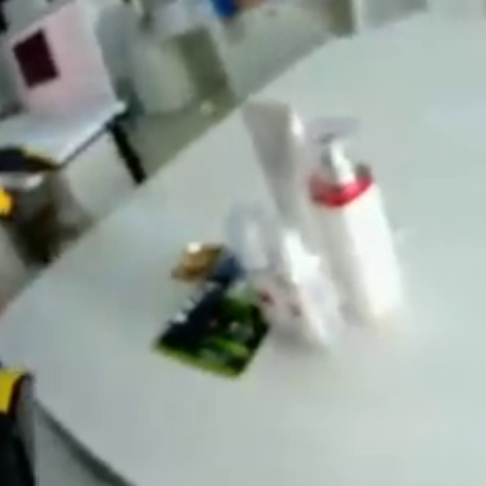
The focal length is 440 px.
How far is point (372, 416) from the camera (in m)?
0.267
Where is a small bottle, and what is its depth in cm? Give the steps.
Pixel: (355, 240)
Endpoints: (320, 238), (387, 221)
Size in pixels = sqrt((387 - 320)^2 + (238 - 221)^2) = 69 px
Real size ≈ 4.9 cm
Depth = focal length * real size / size in pixels = 440 * 4.9 / 69 = 31.2 cm
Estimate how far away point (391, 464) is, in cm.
23.0
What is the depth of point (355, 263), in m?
0.311
